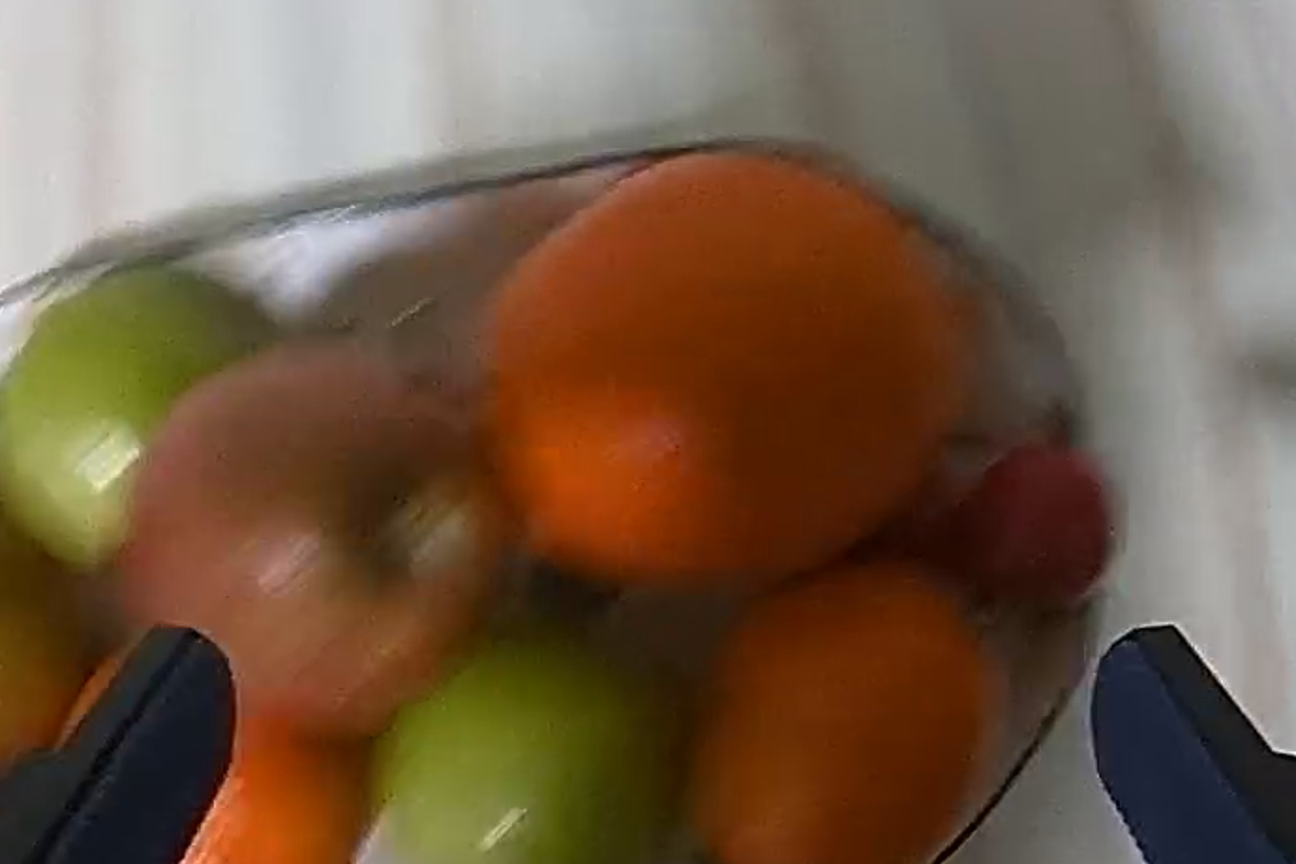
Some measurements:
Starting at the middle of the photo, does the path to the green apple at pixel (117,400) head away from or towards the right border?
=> away from
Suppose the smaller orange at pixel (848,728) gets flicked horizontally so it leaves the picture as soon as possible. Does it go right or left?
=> right
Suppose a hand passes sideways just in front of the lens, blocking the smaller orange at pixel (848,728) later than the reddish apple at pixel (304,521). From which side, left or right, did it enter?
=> left
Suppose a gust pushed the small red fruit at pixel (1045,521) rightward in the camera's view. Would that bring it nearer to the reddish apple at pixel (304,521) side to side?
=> no
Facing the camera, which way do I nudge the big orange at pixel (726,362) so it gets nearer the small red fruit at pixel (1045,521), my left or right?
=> left
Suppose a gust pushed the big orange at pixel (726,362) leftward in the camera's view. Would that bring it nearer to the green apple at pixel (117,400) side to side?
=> yes
